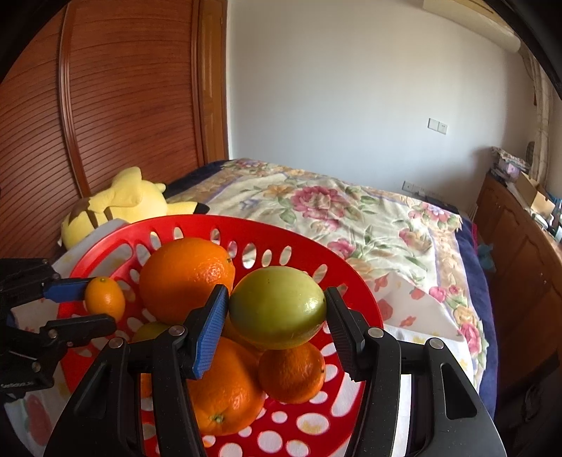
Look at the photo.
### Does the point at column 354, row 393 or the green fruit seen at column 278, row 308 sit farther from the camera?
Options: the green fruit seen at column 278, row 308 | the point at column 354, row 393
the point at column 354, row 393

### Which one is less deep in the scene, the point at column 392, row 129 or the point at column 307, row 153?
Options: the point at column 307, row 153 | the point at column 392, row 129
the point at column 392, row 129

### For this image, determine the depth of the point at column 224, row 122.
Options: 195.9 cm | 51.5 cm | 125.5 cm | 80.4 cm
195.9 cm

